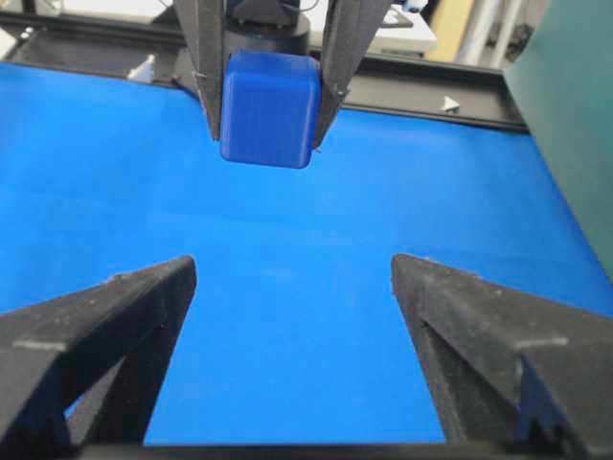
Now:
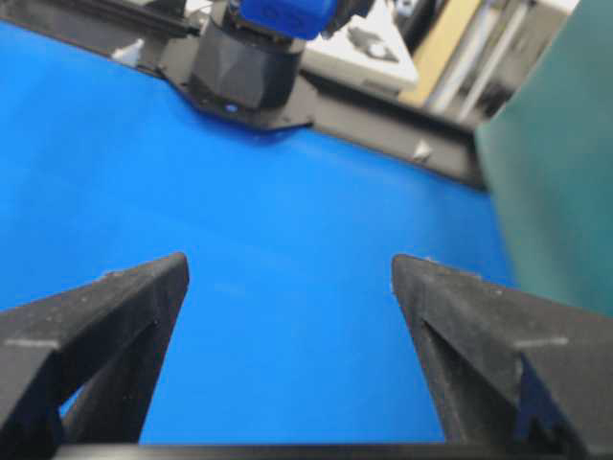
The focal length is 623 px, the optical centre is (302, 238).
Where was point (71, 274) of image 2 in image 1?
hidden
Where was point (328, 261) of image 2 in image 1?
[371, 231]
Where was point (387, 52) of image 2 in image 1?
[400, 19]
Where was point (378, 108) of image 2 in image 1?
[399, 73]
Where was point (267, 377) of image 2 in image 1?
[328, 354]
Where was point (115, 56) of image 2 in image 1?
[130, 76]
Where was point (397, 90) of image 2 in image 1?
[421, 51]
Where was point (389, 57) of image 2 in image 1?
[403, 23]
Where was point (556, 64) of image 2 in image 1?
out of view
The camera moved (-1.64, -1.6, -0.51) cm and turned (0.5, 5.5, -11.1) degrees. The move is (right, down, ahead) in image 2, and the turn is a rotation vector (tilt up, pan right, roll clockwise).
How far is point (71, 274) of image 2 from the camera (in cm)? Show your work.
Same point in image 1: hidden, so can't triangulate
Estimated depth ≈ 47.8 cm
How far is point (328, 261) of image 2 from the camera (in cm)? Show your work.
Same point in image 1: (371, 231)
Lens distortion: small
With the camera's turn undone = (371, 231) rotated by (-0.5, -5.5, 11.1) degrees = (311, 244)
Parallax in x = 311 - 328 = -17 px
Pixels from centre = 311 - 302 = 9 px
Depth = (focal length × move right - pixels from centre × move ahead) / parallax = (623 × (-1.64) - 9 × (-0.51)) / (-17) = (-1021.72 - (-4.59)) / (-17) = -1017.13 / (-17) = 59.8 cm
